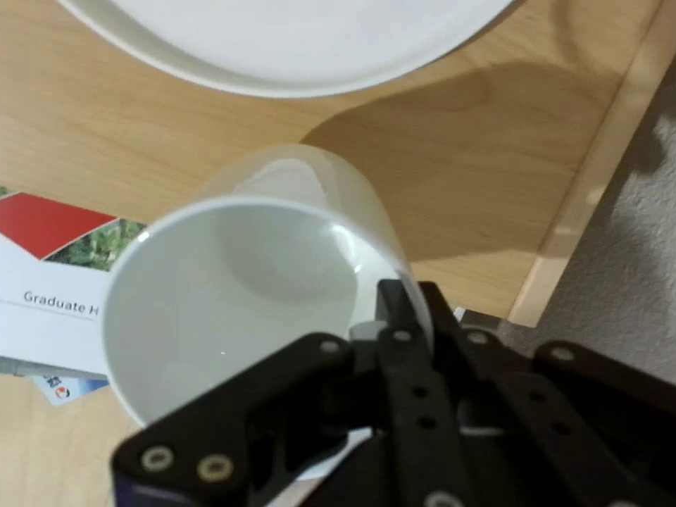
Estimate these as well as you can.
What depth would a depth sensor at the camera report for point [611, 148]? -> Looks like 10.5 inches.
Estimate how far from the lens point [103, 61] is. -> Depth: 8.9 inches.
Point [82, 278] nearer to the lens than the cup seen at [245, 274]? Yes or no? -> No.
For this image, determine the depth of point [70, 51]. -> Somewhere near 8.8 inches.
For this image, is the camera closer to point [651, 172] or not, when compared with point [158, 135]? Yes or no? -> No.
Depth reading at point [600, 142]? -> The camera is 10.4 inches from point [600, 142].
